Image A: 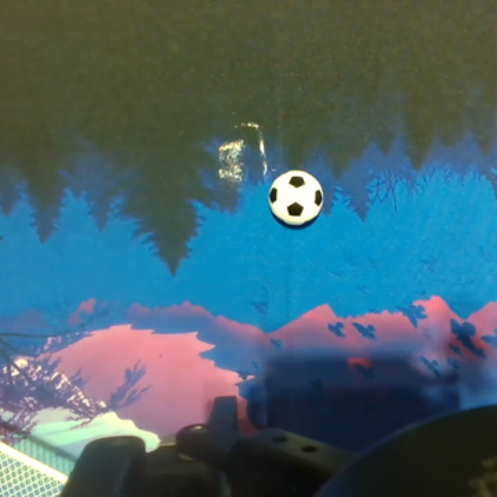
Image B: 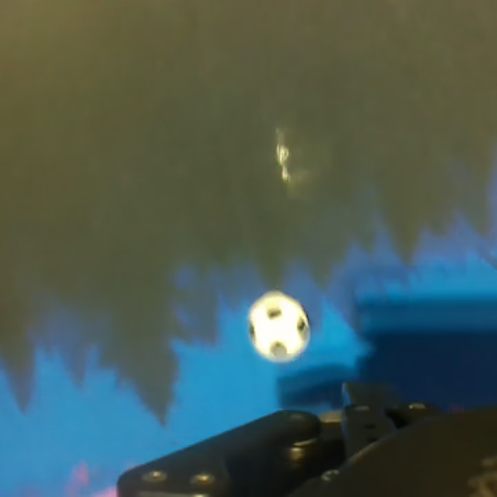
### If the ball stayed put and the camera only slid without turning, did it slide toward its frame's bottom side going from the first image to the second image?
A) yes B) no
B

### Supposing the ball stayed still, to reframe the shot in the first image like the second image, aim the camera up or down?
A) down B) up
B

